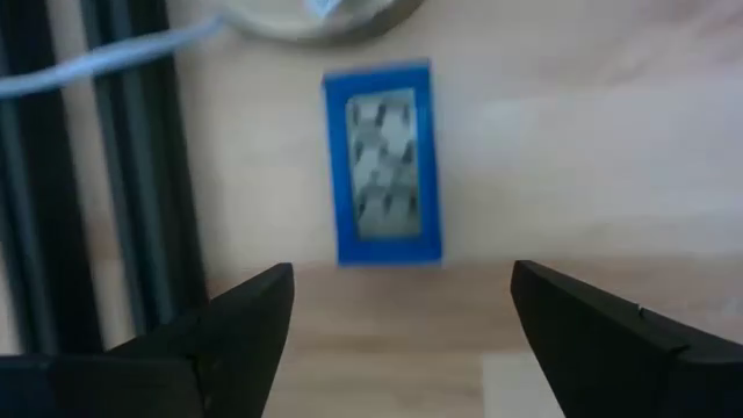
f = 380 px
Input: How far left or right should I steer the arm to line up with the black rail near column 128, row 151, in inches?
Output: Taken left-right from the claw, the black rail near column 128, row 151 is located 4.2 in left.
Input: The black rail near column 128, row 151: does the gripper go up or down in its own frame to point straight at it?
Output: In the gripper's frame, pointing straight at the black rail near column 128, row 151 requires the gripper to move up.
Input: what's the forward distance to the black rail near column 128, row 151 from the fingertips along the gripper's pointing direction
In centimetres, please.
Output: For the fingertips to be even with the black rail near column 128, row 151, the arm must advance 4.9 cm.
